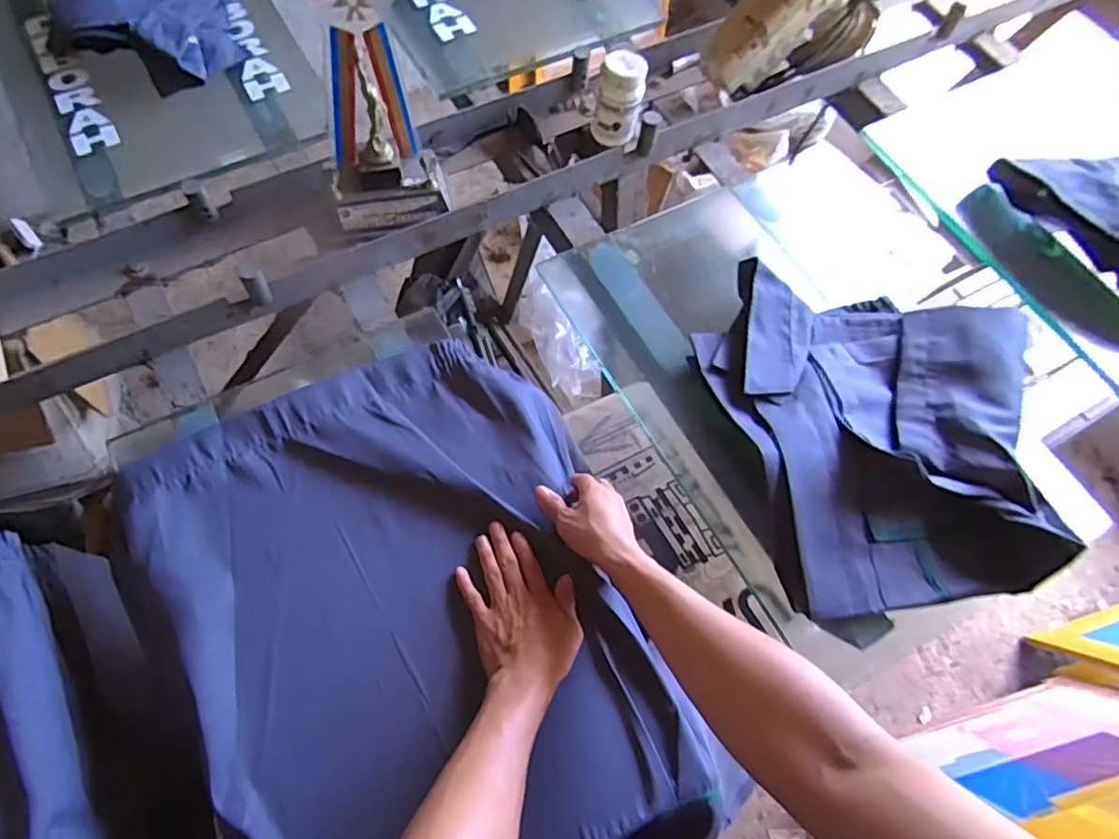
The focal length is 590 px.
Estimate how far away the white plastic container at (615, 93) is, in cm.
81.0
